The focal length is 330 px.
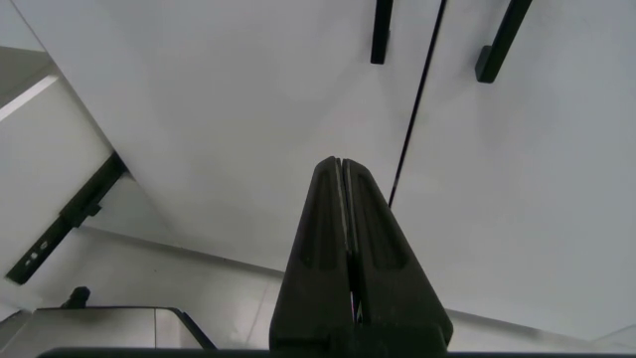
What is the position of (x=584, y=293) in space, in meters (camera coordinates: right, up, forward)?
(0.365, -0.157, 0.434)

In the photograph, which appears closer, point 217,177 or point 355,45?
point 355,45

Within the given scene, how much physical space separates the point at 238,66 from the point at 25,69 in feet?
0.800

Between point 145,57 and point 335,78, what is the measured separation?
0.179 meters

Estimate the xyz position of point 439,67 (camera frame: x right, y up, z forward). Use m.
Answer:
(0.093, 0.084, 0.243)

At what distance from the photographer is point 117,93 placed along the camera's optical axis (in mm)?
345

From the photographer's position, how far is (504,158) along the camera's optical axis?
11.57 inches

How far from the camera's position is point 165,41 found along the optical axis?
28.0 cm

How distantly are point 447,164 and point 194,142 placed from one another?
279 millimetres

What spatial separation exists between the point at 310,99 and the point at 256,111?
5.9 centimetres

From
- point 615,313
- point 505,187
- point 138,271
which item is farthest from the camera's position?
point 138,271

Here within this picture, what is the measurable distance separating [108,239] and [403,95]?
766 mm

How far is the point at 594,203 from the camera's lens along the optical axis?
0.309 metres

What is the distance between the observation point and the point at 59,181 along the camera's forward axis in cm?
39.9

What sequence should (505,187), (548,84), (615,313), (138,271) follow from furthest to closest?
(138,271), (615,313), (505,187), (548,84)

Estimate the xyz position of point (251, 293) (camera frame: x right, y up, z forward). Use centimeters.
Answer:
(-13.5, -24.3, 67.7)

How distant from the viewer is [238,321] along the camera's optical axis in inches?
25.41

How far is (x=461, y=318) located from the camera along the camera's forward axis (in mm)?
651

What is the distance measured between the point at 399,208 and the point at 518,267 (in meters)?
0.189

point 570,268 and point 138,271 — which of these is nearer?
point 570,268

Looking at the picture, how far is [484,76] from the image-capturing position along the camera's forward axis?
0.219 m

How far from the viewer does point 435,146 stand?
302 millimetres

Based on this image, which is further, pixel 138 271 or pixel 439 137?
pixel 138 271
